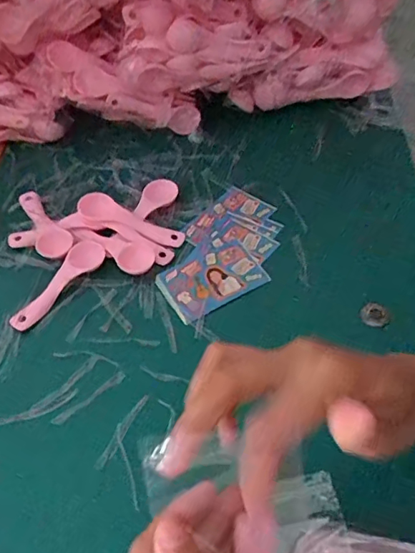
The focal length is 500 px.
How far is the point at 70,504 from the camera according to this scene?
0.356 meters

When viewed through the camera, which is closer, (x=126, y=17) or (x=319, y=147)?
(x=126, y=17)

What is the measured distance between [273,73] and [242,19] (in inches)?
2.61

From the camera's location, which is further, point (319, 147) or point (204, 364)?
point (319, 147)

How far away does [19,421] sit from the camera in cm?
39.9

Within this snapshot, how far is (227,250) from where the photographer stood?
0.504m

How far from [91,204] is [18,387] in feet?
0.659

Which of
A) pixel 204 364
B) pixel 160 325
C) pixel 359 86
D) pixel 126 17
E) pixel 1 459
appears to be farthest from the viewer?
pixel 359 86

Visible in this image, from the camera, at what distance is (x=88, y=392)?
0.411 metres

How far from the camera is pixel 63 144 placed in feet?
1.988

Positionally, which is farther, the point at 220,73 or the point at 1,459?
the point at 220,73

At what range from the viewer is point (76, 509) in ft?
1.161

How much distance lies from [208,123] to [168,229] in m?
0.173

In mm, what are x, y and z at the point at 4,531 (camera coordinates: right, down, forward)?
(-145, 182, 343)

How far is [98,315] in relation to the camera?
45.8 cm

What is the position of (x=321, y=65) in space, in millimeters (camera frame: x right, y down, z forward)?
(127, -236, 589)

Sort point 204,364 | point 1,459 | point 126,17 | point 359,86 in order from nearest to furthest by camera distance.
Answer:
1. point 204,364
2. point 1,459
3. point 126,17
4. point 359,86

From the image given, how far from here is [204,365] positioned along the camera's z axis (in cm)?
24.7

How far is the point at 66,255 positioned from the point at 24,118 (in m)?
0.204

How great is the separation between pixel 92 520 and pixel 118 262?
233 mm

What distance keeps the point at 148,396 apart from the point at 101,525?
102mm

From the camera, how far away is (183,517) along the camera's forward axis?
0.719 feet

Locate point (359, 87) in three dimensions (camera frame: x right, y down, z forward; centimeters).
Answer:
(17.6, -21.9, 61.1)
